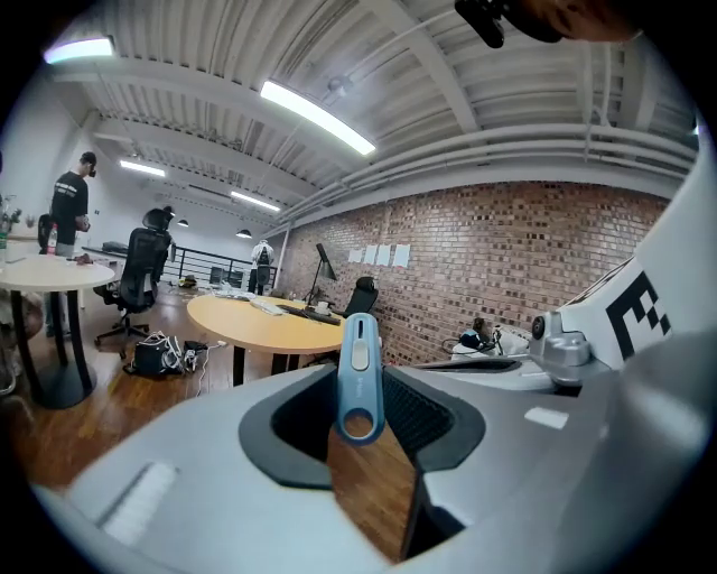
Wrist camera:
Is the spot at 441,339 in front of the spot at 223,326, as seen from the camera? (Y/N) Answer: N
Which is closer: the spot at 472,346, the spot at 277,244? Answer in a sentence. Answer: Comparing the spot at 472,346 with the spot at 277,244, the nearer to the camera is the spot at 472,346.
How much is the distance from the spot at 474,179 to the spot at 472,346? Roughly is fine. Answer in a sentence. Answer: The segment joining the spot at 474,179 and the spot at 472,346 has a length of 182 centimeters.
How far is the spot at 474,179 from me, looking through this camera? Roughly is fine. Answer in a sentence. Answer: The camera sees the spot at 474,179 at a depth of 155 centimeters.
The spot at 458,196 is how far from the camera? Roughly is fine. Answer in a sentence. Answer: Relative to the camera, the spot at 458,196 sits at a depth of 168 centimeters.
